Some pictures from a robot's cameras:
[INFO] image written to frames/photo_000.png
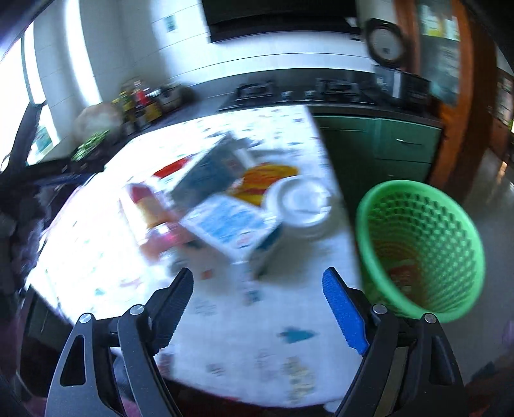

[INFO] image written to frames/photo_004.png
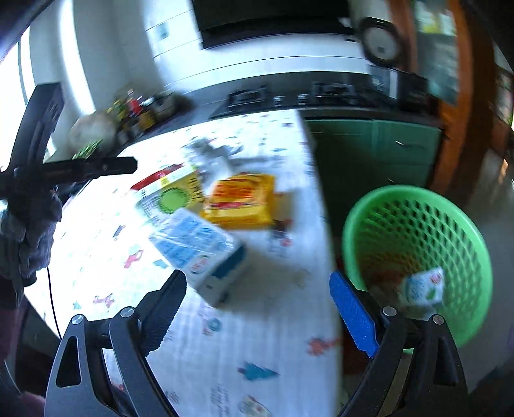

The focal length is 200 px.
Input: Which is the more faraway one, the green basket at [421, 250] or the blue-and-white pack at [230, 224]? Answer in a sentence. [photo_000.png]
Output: Of the green basket at [421, 250] and the blue-and-white pack at [230, 224], the one sitting further away is the green basket.
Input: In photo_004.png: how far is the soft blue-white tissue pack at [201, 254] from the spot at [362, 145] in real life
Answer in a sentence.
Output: From the spot at [362, 145] to the soft blue-white tissue pack at [201, 254] it is 0.806 meters.
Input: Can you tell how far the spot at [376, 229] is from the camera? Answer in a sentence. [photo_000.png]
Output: The spot at [376, 229] is at a depth of 0.355 meters.
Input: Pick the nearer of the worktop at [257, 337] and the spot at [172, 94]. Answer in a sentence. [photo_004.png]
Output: Between the worktop at [257, 337] and the spot at [172, 94], the one that comes first in depth is the worktop at [257, 337].
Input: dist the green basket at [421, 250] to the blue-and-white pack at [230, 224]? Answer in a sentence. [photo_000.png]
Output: The distance of the green basket at [421, 250] from the blue-and-white pack at [230, 224] is about 0.441 meters.
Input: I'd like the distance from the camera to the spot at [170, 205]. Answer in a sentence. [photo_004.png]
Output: The camera is separated from the spot at [170, 205] by 0.278 meters.
